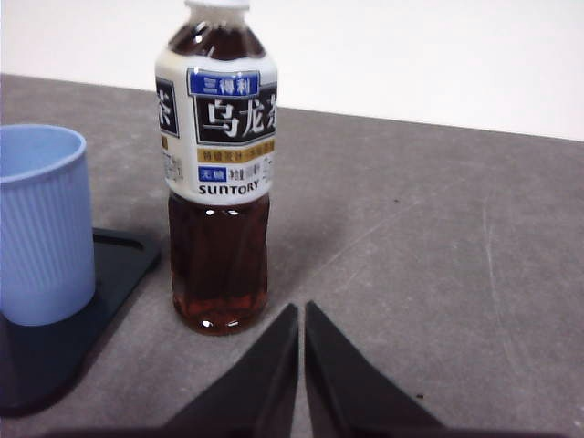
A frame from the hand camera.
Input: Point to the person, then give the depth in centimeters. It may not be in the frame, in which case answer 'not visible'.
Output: not visible
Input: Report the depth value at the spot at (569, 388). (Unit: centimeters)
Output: ~25.8 centimetres
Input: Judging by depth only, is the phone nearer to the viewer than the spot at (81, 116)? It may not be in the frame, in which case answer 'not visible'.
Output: not visible
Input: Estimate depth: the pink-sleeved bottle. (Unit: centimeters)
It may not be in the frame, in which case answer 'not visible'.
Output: not visible
